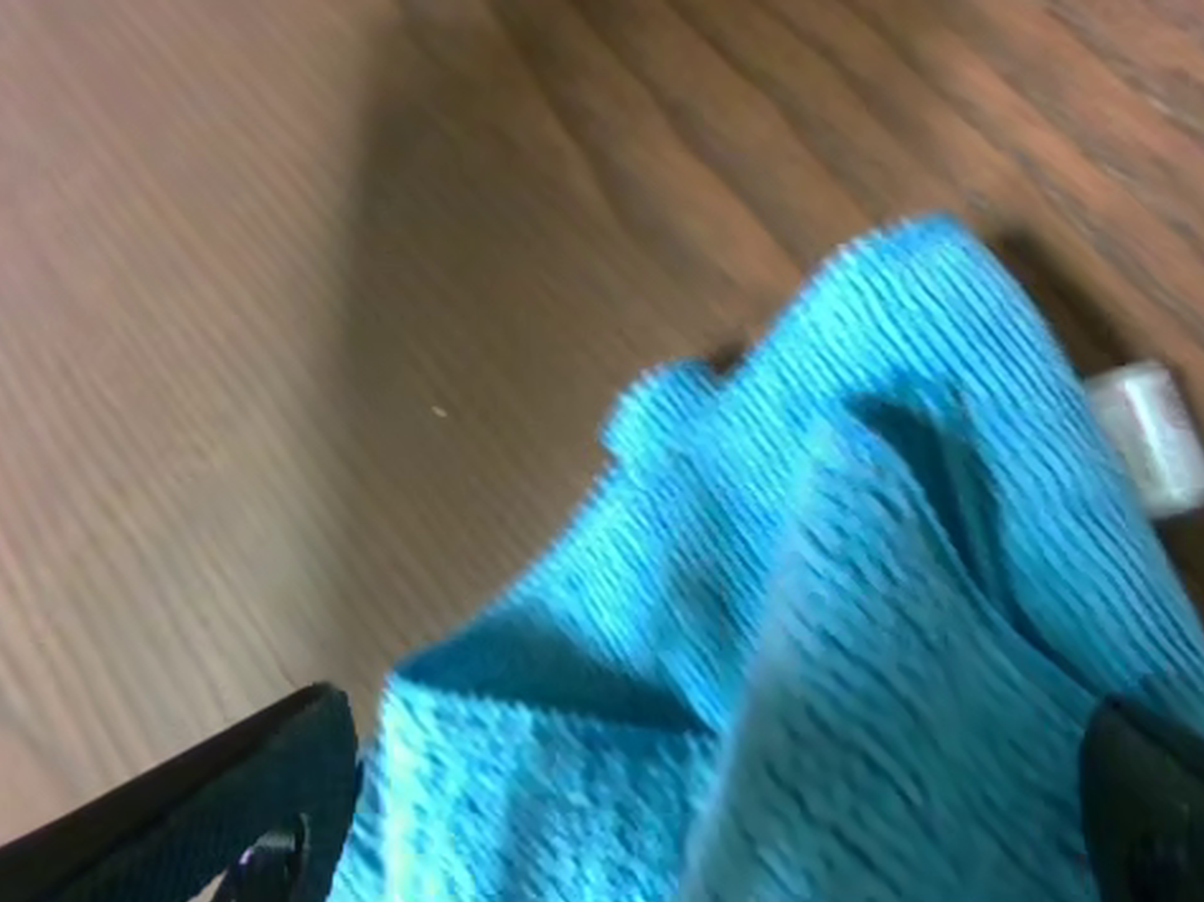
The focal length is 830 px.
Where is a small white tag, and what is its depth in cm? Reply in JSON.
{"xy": [1139, 407], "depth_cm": 13.0}
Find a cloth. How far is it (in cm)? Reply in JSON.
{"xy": [750, 715], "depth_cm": 10.1}
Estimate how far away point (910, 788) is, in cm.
9.4
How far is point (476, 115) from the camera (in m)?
0.175
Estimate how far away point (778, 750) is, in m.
0.097
